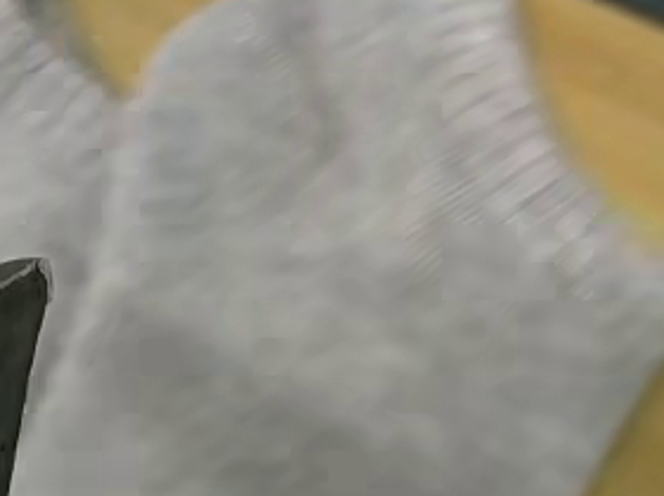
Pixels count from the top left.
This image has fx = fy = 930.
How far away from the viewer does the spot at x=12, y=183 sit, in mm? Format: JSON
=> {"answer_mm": 139}
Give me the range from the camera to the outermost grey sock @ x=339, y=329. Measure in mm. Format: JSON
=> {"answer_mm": 135}
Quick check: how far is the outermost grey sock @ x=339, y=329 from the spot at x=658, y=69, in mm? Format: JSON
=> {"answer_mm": 69}
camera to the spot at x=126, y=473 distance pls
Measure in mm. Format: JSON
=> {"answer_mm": 128}
